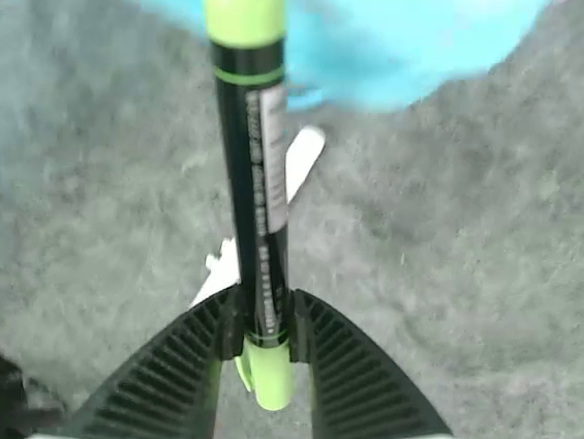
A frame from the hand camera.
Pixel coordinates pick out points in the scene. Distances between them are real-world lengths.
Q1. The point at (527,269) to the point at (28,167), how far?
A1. My estimate is 8.8 inches.

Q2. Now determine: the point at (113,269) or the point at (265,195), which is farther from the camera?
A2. The farther one is the point at (113,269).

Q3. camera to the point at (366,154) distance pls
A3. Around 7.5 inches.

